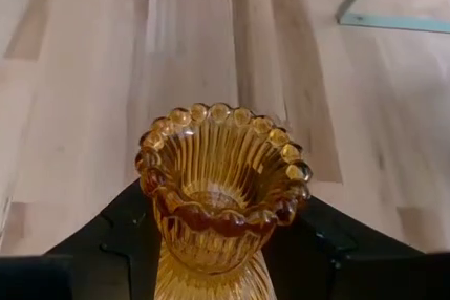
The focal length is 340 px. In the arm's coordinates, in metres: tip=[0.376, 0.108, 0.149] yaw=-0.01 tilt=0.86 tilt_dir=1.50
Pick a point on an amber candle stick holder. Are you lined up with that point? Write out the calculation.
Amber candle stick holder: at (223, 170)
Going straight down, the gripper lands at: (212, 184)
Offset right in the picture: about -0.001 m
Offset up in the picture: about -0.002 m
Picture right, in the arm's axes = (cos(yaw), sin(yaw)) = (cos(-0.01), sin(-0.01)) = (1.000, -0.010)
Picture up, in the arm's axes = (-sin(yaw), cos(yaw)) = (0.010, 1.000)
Move = offset right * picture right + offset up * picture up = -0.001 * (1.000, -0.010) + (-0.002) * (0.010, 1.000) = (-0.001, -0.002) m
Target = tip + move = (0.376, 0.108) + (-0.001, -0.002) = (0.375, 0.106) m
Length of the move = sqrt((-0.001)^2 + (-0.002)^2) = 0.002 m
Lined up (within 0.02 m)? 0.002 < 0.02, so yes
